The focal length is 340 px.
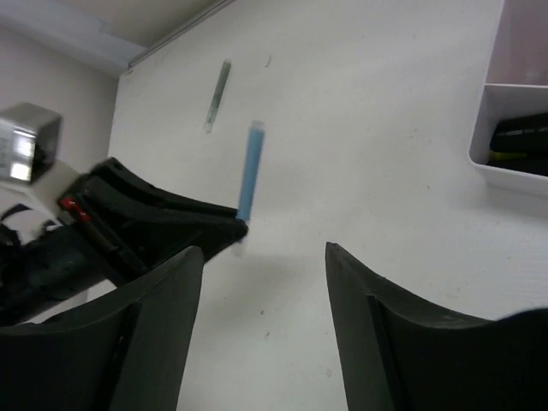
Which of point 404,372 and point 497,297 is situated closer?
point 404,372

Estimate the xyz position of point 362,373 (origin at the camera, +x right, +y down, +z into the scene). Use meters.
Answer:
(0.024, 0.045, 0.091)

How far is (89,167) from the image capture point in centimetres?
83.9

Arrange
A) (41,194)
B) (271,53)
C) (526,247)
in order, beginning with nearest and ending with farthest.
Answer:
(41,194) < (526,247) < (271,53)

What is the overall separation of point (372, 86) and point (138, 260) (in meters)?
0.293

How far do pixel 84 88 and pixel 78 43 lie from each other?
0.108m

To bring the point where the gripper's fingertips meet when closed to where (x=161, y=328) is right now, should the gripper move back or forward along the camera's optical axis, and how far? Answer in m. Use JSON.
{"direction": "back", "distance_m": 0.052}

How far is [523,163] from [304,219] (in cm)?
22.2

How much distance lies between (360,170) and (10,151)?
0.297 m

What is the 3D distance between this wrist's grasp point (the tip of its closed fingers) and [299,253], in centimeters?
25.2

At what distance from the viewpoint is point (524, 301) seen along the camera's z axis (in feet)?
0.834

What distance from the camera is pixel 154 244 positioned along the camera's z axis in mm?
257

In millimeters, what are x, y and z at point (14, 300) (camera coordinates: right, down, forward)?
(-196, 70, 251)

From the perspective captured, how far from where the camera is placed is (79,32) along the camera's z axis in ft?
2.687

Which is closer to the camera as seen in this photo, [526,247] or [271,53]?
[526,247]

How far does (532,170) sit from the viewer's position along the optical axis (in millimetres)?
222

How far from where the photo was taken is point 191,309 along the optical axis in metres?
0.131

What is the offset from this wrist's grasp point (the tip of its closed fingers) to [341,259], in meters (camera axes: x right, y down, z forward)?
(0.029, -0.001, -0.027)

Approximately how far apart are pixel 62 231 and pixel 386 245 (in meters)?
0.279

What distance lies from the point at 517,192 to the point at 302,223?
0.211 m

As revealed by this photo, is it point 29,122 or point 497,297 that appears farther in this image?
point 497,297

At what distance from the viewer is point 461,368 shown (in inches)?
1.89

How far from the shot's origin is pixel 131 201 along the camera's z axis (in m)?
0.244

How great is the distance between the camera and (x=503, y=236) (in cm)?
26.9

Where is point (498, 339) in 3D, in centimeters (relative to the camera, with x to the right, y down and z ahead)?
(2.7, 1.6, 4.0)

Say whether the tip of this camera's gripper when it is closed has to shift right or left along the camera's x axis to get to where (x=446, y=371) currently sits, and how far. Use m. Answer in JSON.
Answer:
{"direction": "right", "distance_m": 0.032}

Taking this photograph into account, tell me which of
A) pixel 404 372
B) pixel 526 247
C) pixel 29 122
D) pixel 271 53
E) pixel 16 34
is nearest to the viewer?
pixel 404 372
